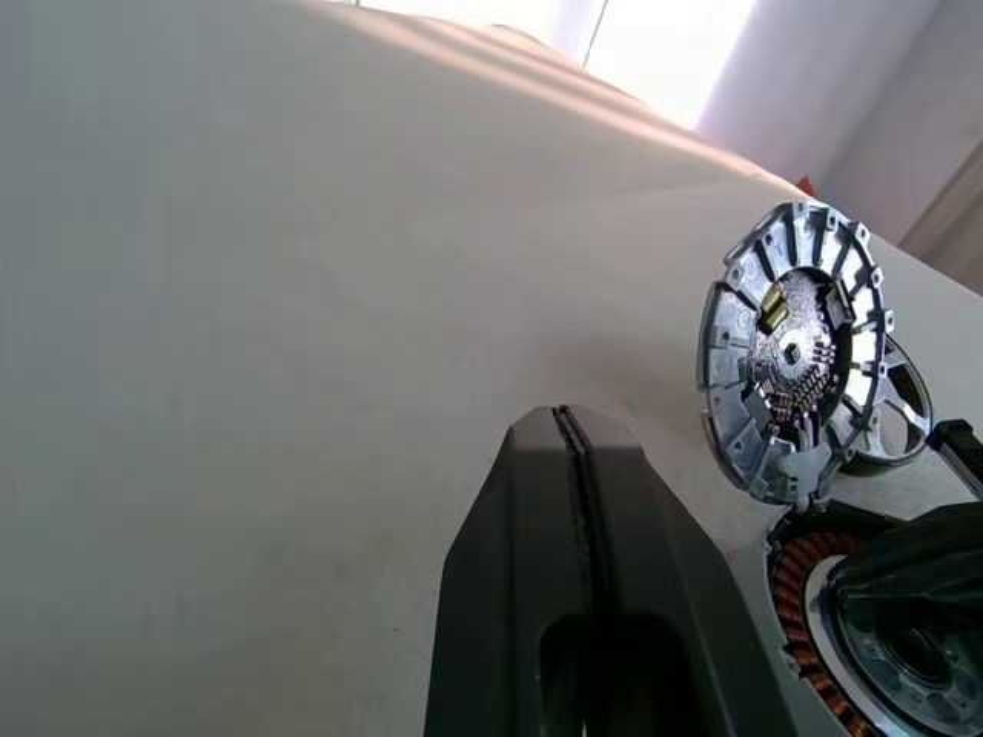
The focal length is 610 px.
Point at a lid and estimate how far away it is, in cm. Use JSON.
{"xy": [796, 321], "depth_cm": 19.4}
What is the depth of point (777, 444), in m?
0.19
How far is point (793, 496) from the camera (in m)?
0.19
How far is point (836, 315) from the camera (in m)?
0.20
